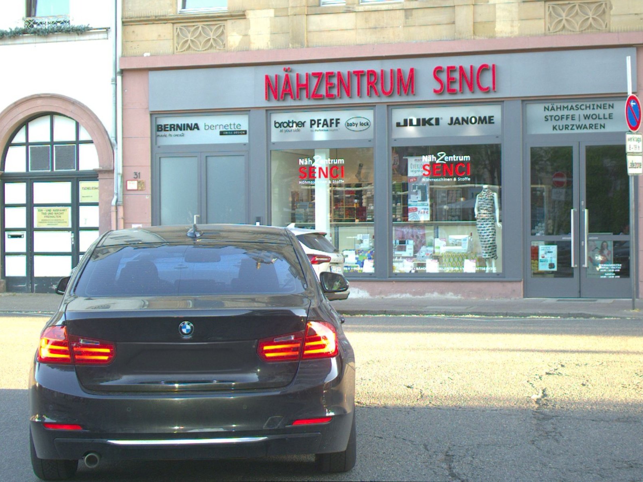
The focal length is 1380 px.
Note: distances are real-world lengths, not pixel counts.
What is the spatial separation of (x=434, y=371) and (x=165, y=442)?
6215 millimetres

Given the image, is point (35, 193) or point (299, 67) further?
point (35, 193)

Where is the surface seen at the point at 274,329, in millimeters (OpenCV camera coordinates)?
(-232, 434, 6765)

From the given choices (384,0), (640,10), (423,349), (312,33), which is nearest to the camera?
(423,349)

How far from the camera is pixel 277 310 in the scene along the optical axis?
6.98 m

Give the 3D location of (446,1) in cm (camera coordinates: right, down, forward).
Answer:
(227, -431, 2493)

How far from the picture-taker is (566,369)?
12.7m

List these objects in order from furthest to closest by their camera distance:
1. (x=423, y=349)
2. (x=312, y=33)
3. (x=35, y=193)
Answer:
(x=35, y=193), (x=312, y=33), (x=423, y=349)

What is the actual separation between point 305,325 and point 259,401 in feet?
1.45

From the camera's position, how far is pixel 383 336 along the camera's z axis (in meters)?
16.6

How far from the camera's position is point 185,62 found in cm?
2641

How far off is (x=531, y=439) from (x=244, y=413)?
286cm

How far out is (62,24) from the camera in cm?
2769

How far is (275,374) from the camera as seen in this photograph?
6.84m

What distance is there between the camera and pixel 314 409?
684cm

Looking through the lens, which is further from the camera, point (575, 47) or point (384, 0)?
point (384, 0)

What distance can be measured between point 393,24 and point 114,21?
5727 millimetres

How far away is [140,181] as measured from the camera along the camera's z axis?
2692 centimetres

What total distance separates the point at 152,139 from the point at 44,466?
19997 millimetres

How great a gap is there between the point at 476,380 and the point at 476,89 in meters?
13.4

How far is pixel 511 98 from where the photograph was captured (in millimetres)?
24493

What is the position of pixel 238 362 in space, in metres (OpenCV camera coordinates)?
(-0.41, 0.59, 6.79)

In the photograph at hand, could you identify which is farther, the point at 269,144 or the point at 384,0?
the point at 384,0
